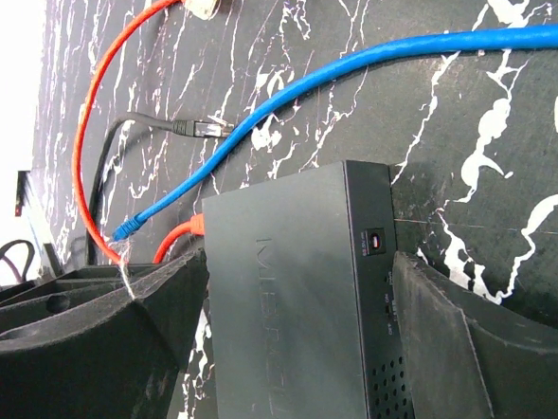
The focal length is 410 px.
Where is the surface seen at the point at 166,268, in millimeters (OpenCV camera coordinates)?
(-33, 17, 124)

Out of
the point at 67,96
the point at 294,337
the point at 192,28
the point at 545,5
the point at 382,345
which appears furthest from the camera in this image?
the point at 67,96

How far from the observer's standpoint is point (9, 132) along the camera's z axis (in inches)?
28.00

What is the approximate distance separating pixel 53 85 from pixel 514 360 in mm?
651

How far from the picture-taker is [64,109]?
1.758ft

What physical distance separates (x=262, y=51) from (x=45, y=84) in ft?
1.738

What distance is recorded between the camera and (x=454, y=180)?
13.3cm

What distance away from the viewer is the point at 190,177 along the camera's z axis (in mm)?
263

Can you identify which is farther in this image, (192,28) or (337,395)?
(192,28)

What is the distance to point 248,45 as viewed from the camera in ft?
0.740

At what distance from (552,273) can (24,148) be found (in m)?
0.816

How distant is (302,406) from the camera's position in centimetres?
15.7

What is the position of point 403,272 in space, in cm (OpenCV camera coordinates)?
(4.0, 2.0, 12.9)

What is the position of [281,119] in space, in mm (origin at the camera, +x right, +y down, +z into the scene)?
(2, -44, 204)

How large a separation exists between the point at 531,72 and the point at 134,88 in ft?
1.040

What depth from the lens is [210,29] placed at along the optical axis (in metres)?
0.256

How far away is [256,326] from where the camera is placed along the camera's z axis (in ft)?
0.588

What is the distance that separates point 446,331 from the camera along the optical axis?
86 mm

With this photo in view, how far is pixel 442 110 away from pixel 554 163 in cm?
4.1

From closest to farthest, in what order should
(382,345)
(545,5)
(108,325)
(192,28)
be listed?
(108,325), (545,5), (382,345), (192,28)

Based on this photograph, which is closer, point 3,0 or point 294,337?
point 294,337

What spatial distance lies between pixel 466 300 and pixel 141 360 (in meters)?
0.076
